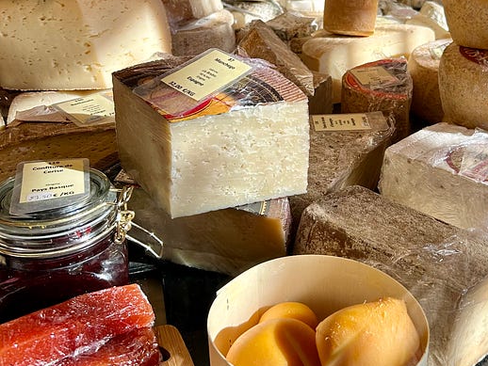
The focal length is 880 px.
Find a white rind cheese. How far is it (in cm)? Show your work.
Pixel: (215, 141)
Edges: (119, 141), (307, 143)
Apparent size = √((307 - 119)² + (143 - 141)²) = 188 px
Physical size ≈ 18.1 cm
Distance from the camera = focal length × physical size / apparent size = 880 × 18.1 / 188 = 84.7 cm
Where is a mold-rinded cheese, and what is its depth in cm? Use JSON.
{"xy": [429, 270], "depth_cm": 77.5}
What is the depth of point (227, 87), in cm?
85.0
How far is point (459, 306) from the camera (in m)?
0.74
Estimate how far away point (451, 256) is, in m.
0.79
